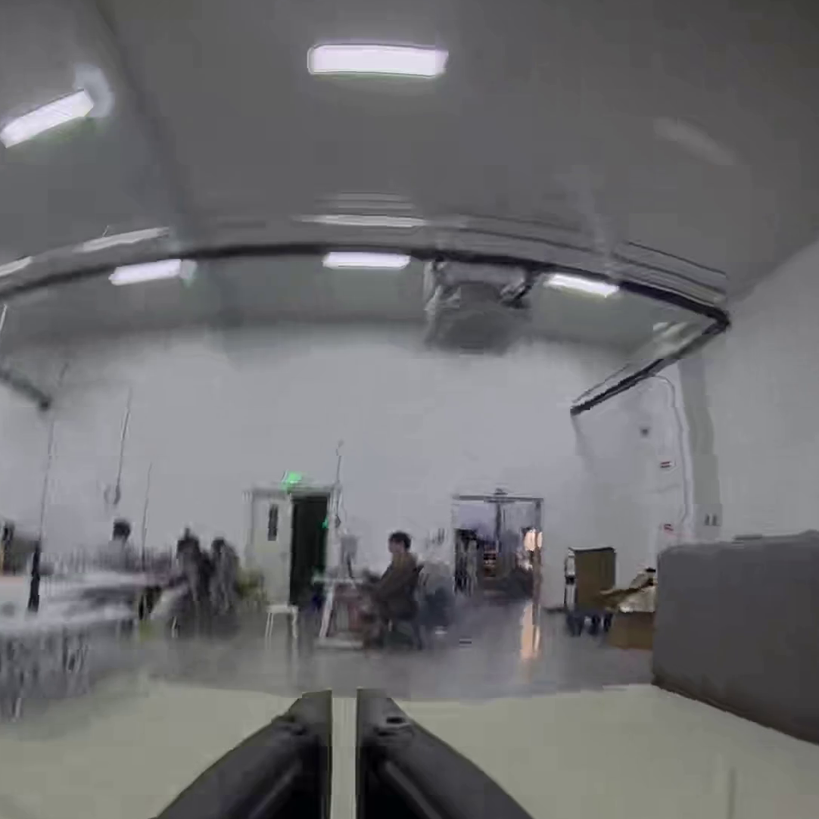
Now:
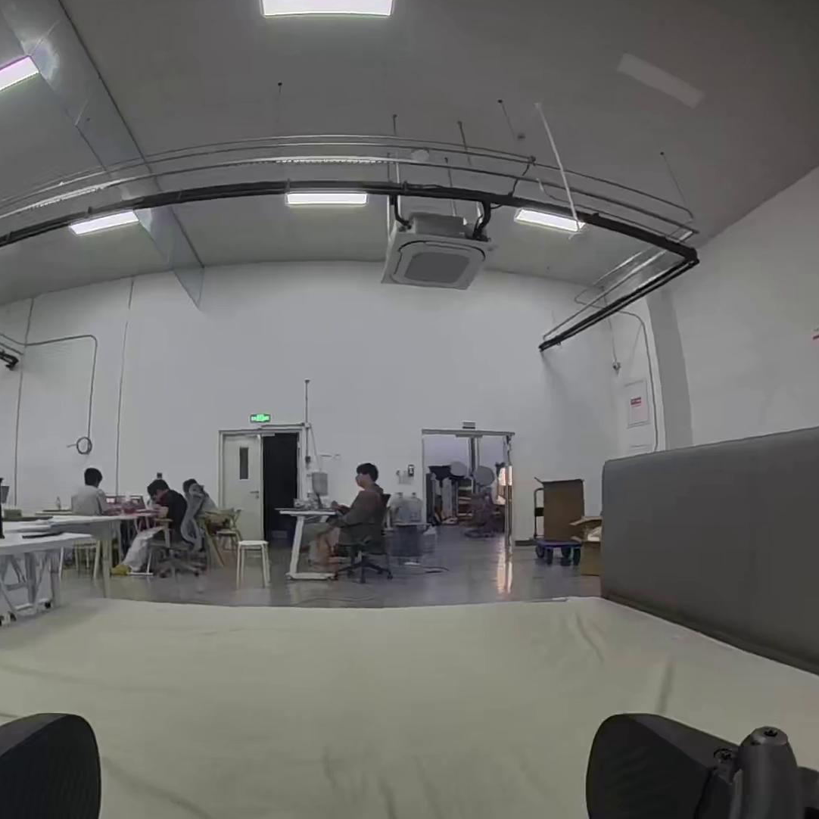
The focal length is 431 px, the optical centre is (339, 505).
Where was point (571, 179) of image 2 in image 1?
[607, 244]
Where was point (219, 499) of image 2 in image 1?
[246, 560]
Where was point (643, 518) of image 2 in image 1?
[701, 610]
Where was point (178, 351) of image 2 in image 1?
[212, 406]
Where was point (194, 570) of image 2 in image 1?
[220, 632]
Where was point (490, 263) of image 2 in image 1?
[526, 328]
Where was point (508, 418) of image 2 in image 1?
[537, 484]
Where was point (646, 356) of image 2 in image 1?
[675, 419]
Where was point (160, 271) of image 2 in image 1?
[197, 324]
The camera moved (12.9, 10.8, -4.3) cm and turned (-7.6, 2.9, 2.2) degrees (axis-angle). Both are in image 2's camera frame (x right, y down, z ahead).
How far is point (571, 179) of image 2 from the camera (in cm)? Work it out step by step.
Same point in image 1: (607, 244)
Lens distortion: too large to triangulate
Depth by eye ~ 409.8 cm
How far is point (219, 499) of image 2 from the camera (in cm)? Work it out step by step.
Same point in image 1: (246, 560)
Lens distortion: small
Corrected for the turn = (246, 560) rotated by (7.6, -2.9, -2.2) degrees = (225, 507)
Shift in y = 507 - 499 = 8 px, too small to triangulate
Depth by eye ~ 718.7 cm
